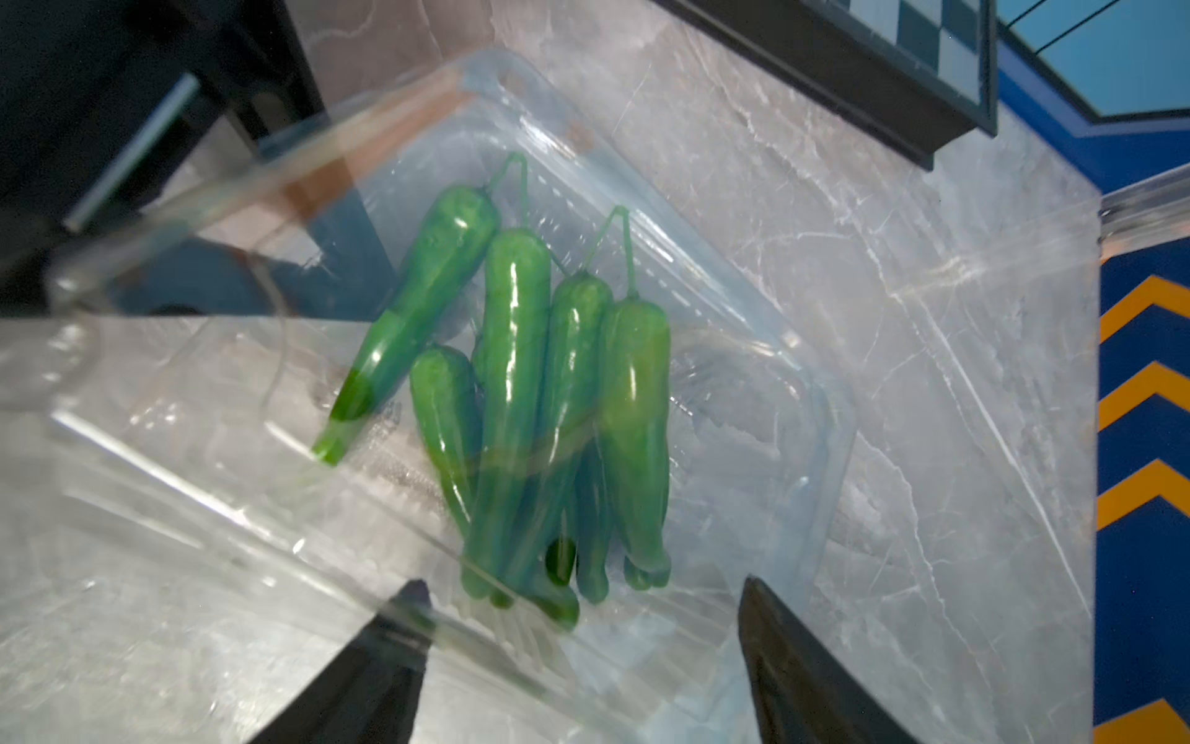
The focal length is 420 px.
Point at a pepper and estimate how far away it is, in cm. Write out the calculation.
Location: (460, 223)
Edges: (334, 465), (479, 189)
Span in the image = √((479 − 334)² + (465 − 189)²) = 312 px
True span ≈ 10.7 cm
Depth = focal length × true span / span in the image = 420 × 10.7 / 312 = 14.4 cm
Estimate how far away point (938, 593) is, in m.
0.239
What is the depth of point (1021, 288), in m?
0.310
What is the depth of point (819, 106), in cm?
27.0
